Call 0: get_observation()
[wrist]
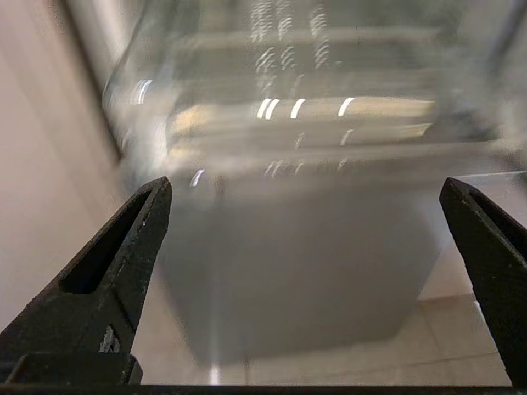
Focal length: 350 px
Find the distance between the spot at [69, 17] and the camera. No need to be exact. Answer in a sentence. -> The estimated depth of the spot at [69, 17] from the camera is 41 centimetres.
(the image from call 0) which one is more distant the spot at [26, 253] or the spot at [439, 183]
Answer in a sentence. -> For the spot at [26, 253] versus the spot at [439, 183], the deeper object is the spot at [26, 253].
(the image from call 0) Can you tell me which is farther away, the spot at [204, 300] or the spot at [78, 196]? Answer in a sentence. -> Of the spot at [204, 300] and the spot at [78, 196], the camera is farther from the spot at [204, 300].
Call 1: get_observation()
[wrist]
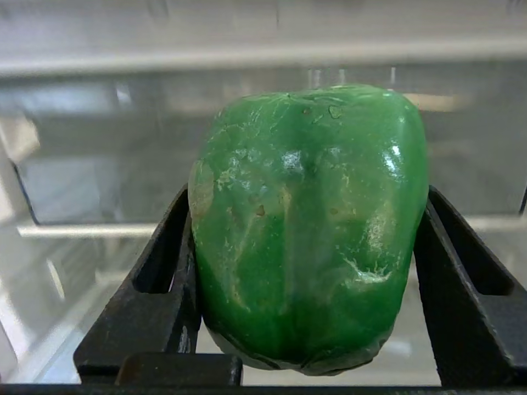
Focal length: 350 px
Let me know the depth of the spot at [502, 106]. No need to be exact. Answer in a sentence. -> The distance between the lens and the spot at [502, 106] is 23 centimetres.
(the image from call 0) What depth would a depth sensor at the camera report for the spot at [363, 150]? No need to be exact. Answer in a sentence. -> The distance from the camera to the spot at [363, 150] is 50 centimetres.
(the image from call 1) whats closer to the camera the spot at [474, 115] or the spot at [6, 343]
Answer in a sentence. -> Comparing the spot at [474, 115] with the spot at [6, 343], the nearer to the camera is the spot at [474, 115].
